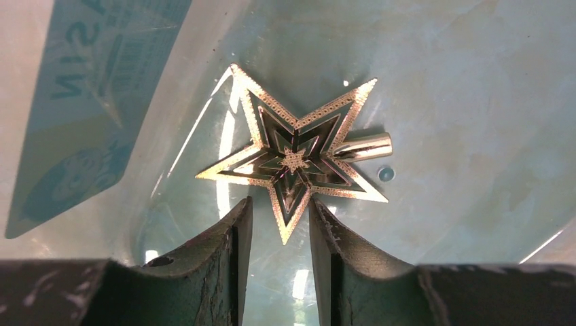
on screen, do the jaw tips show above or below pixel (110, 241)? The jaw tips appear above pixel (110, 241) in the image.
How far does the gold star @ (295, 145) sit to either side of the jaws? About 0.007 m to the right.
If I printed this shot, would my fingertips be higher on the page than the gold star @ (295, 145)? No.
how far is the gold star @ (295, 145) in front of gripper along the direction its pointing Around 0.016 m forward.
